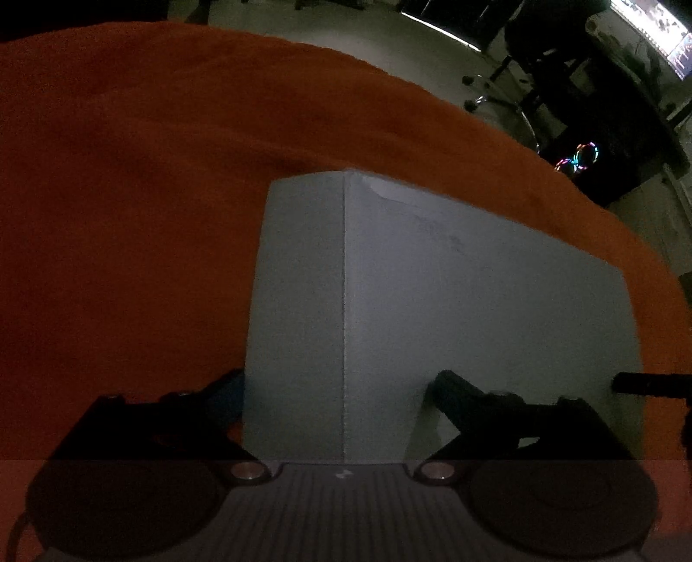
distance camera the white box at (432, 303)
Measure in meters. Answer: 0.168 meters
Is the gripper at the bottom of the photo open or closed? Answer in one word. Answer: Open
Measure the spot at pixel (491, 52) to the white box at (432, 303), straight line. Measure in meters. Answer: 3.005 meters
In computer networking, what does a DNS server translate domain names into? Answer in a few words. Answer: Numerical IP addresses
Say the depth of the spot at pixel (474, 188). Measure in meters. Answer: 0.246 meters
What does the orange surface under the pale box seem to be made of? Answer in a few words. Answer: Soft cloth or fabric
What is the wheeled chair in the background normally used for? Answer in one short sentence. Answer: It is used for sitting on, usually at a desk.
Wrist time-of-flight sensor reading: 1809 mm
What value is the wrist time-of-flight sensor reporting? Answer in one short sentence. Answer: The wrist time-of-flight sensor is reporting 1809 mm.
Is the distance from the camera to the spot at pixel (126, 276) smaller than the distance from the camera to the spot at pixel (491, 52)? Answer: yes
